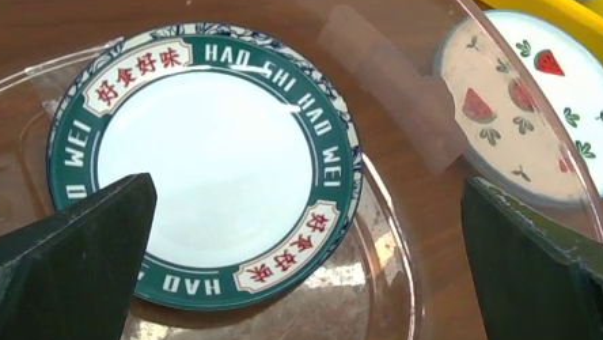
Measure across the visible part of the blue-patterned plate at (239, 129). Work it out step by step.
Real span: about 21.2 cm
Edge pixels: (107, 51), (310, 271)
Apparent span = sqrt((310 - 107)^2 + (271 - 51)^2) = 299 px
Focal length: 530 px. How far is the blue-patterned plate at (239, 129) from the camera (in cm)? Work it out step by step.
Distance = focal length * real span / apparent span = 530 * 21.2 / 299 = 37.6 cm
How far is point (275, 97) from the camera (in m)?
0.415
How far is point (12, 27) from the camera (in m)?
0.395
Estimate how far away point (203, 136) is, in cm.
38.8
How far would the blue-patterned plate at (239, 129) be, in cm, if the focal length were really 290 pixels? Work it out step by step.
Distance = focal length * real span / apparent span = 290 * 21.2 / 299 = 20.6 cm
